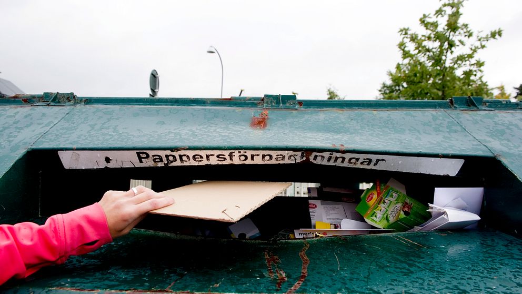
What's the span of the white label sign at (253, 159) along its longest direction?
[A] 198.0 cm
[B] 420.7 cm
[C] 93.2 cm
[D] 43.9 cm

C

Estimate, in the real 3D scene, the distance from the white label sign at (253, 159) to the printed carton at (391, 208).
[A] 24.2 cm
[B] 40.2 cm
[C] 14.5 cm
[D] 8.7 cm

B

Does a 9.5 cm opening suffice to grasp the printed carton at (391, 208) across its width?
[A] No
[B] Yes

A

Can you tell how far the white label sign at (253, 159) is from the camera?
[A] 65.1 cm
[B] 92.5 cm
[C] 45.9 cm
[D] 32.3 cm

B

